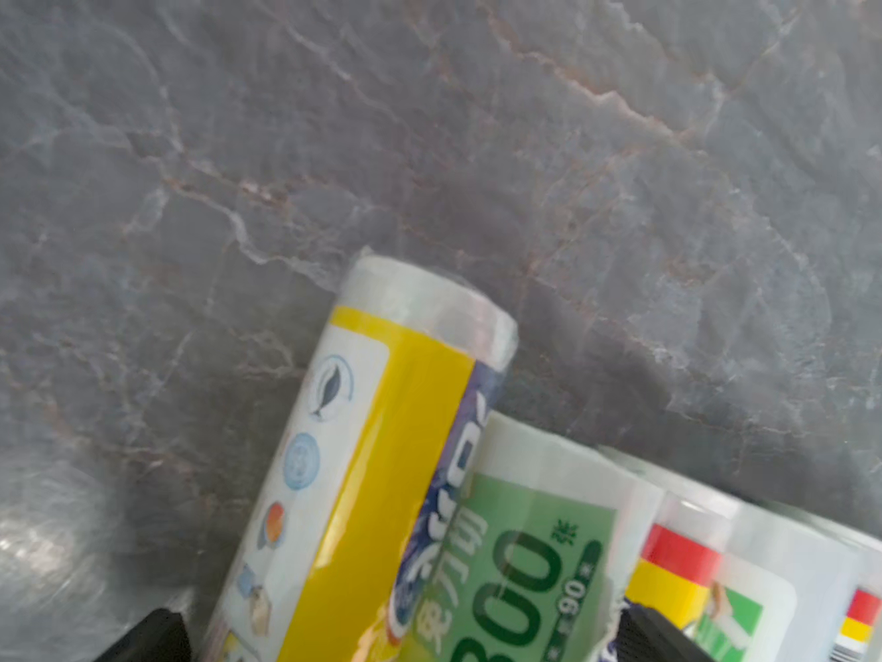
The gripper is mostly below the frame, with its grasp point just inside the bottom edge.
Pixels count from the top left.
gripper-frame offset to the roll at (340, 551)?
0.009 meters to the left, 0.031 meters up and 0.006 meters back in the gripper frame.

